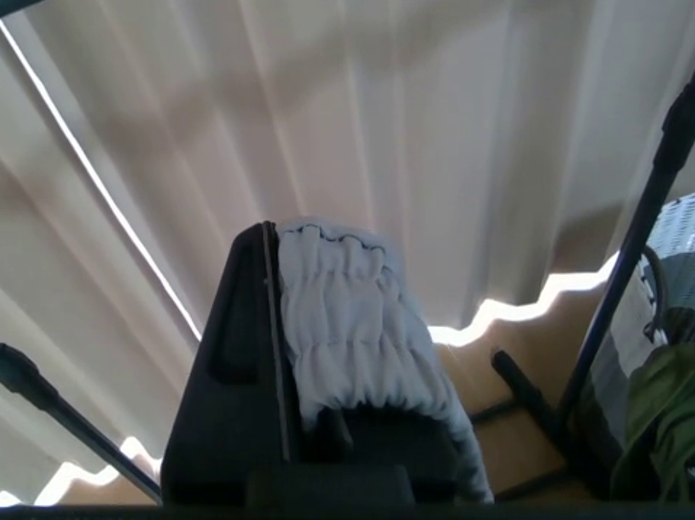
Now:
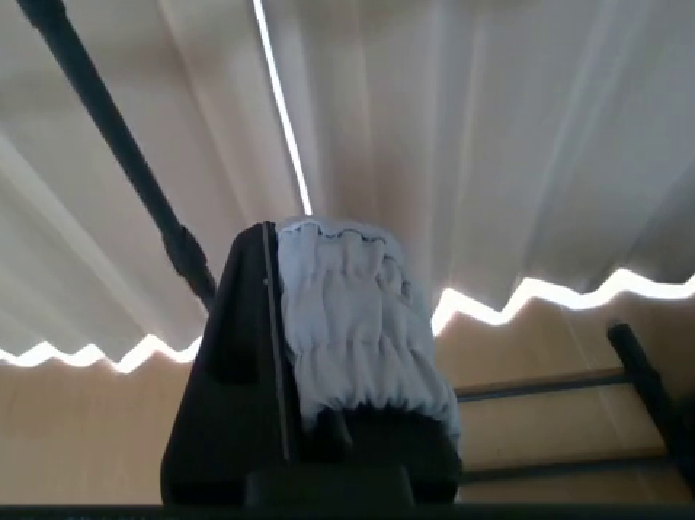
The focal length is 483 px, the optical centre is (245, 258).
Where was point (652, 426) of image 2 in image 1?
[547, 443]
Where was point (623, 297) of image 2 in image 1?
[495, 325]
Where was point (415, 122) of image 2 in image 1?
[250, 210]
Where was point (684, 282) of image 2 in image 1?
[539, 302]
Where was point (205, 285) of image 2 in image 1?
[49, 399]
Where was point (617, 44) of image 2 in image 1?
[392, 122]
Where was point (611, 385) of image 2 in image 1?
[505, 411]
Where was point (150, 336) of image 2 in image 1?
[66, 464]
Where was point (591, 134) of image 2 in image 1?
[406, 194]
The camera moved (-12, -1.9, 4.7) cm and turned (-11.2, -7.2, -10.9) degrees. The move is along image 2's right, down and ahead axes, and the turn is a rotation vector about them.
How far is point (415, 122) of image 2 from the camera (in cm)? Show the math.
Same point in image 1: (250, 210)
Lens distortion: small
With the camera's turn undone = (250, 210) rotated by (11.2, 7.2, 10.9) degrees = (331, 119)
Parallax in x = 331 − 415 = -84 px
Pixels from centre = 331 − 245 = 86 px
Depth = (focal length × move right − pixels from centre × move ahead) / parallax = (483 × (-12) − 86 × 4.7) / (-84) = (-5796 − 404.2) / (-84) = -6200.2 / (-84) = 73.8 cm
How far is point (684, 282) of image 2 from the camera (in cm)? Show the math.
Same point in image 1: (539, 302)
Lens distortion: small
With the camera's turn undone = (539, 302) rotated by (11.2, 7.2, 10.9) degrees = (619, 273)
Parallax in x = 619 − 684 = -65 px
Pixels from centre = 619 − 245 = 374 px
Depth = (focal length × move right − pixels from centre × move ahead) / parallax = (483 × (-12) − 374 × 4.7) / (-65) = (-5796 − 1757.8) / (-65) = -7553.8 / (-65) = 116.2 cm
